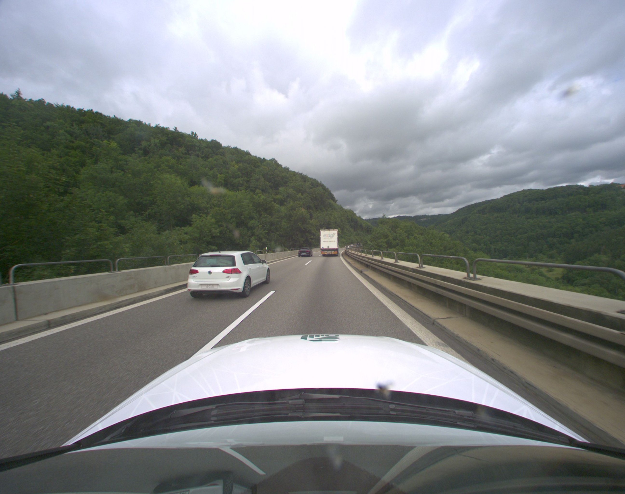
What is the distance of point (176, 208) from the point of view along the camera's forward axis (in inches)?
1898

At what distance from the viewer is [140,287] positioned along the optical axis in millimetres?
7826

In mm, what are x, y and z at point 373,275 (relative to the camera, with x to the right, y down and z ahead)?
(2772, 1413, 11361)

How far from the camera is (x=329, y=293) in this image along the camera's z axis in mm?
7731

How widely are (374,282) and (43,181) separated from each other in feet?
41.4

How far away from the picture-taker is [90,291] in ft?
20.2

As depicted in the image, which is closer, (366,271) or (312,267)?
(366,271)

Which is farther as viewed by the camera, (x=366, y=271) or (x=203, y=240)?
(x=203, y=240)

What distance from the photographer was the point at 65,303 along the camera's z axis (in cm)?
555

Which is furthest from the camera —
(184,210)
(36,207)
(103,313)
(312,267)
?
(184,210)

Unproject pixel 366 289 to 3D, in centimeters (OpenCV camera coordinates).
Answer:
(173, 150, 807)

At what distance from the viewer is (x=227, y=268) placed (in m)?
6.10

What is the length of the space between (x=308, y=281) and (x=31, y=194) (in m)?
10.3

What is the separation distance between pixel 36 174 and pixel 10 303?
23.0 feet

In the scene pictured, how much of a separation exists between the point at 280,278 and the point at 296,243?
59.0 meters

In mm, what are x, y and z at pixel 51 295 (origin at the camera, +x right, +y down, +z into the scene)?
(-5980, 1116, 5271)

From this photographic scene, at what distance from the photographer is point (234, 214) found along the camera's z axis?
5977 cm

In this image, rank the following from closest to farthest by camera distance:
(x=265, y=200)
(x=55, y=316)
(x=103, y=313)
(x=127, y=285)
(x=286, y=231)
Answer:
(x=55, y=316), (x=103, y=313), (x=127, y=285), (x=265, y=200), (x=286, y=231)

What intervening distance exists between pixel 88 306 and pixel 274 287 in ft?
16.5

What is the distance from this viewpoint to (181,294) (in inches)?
216

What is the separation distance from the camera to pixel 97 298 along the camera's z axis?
20.8 ft

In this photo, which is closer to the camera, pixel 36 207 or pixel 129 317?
pixel 129 317

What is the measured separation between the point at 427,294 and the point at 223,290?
517 cm
